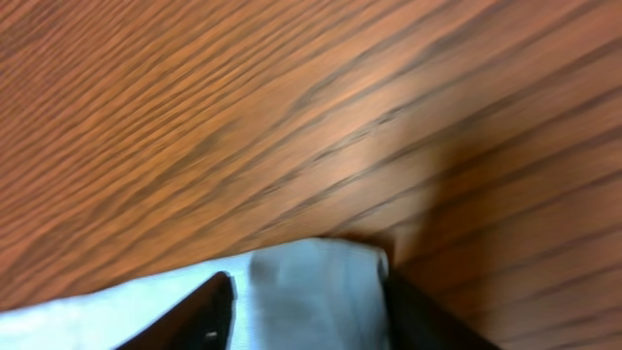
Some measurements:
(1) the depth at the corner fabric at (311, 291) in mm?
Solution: 104
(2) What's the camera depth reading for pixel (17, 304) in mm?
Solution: 158
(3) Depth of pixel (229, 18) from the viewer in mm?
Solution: 110
